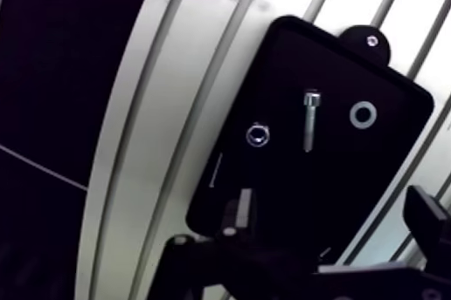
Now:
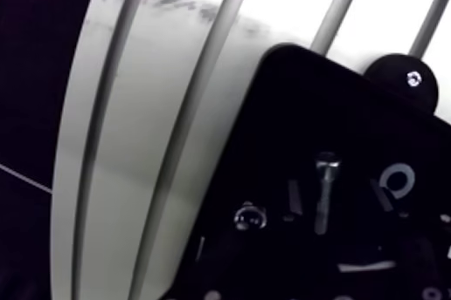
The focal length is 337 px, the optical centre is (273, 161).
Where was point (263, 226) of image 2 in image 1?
[267, 142]
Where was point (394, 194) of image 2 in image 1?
[361, 124]
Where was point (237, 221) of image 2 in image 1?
[248, 137]
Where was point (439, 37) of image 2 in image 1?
[392, 14]
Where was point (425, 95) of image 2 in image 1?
[380, 53]
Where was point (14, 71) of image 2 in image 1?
[22, 54]
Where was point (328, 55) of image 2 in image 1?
[314, 24]
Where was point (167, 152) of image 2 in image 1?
[199, 89]
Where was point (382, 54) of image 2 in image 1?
[350, 25]
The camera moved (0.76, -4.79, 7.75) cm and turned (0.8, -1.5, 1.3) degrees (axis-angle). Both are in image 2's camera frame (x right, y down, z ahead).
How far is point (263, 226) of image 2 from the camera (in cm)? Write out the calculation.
Match in image 1: (267, 142)
Lens distortion: small
With the camera's turn undone = (267, 142) rotated by (-0.8, 1.5, -1.3) degrees = (275, 147)
Disparity in y = 147 - 226 = -79 px
Pixels from centre = 147 - 161 = -14 px
Depth = (focal length × move down - pixels from centre × move ahead) / disparity = (337 × (-4.79) - (-14) × 7.75) / (-79) = (-1614.23 - (-108.5)) / (-79) = -1505.73 / (-79) = 19.1 cm
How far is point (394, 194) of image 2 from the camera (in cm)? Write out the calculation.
Match in image 1: (361, 124)
Lens distortion: too large to triangulate
Depth ≈ 19.2 cm
